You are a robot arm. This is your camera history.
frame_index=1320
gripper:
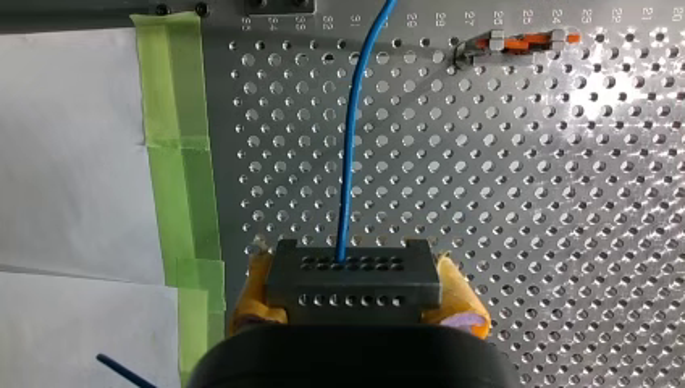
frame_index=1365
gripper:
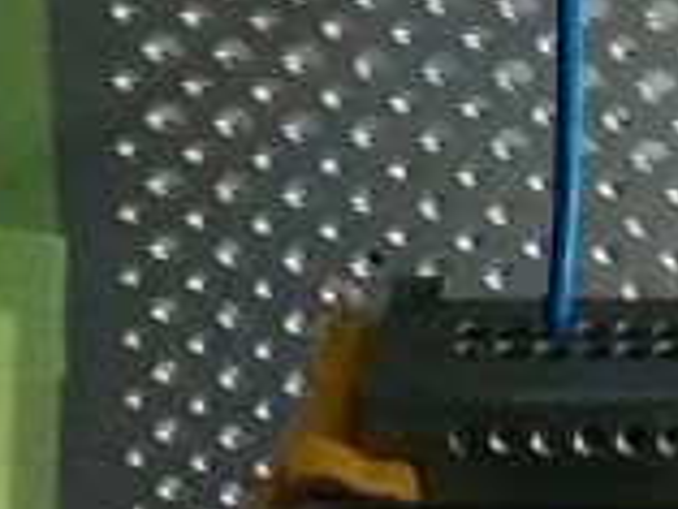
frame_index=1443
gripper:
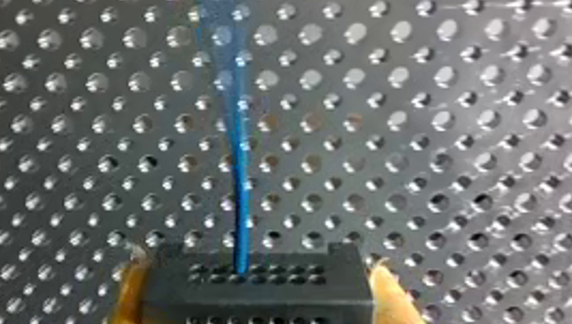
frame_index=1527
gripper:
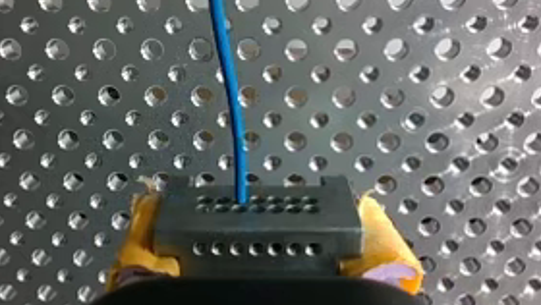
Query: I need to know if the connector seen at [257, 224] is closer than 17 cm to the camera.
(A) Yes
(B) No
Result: (A)
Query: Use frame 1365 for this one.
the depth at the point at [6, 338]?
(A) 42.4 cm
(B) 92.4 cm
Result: (A)
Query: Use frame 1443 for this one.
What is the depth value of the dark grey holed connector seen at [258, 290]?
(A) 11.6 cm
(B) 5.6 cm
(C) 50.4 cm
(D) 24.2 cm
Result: (A)
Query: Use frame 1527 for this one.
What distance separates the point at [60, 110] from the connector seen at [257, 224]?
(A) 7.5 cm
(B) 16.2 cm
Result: (B)
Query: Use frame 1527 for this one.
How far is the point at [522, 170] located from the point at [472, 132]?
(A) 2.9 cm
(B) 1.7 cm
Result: (A)
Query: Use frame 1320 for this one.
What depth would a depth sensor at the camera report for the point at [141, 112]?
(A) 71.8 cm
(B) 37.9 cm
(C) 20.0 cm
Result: (B)
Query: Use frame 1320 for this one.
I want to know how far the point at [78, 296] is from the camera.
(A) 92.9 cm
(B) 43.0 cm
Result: (B)
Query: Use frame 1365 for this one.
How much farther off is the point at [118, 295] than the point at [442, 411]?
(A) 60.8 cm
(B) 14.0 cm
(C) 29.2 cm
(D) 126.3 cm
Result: (C)
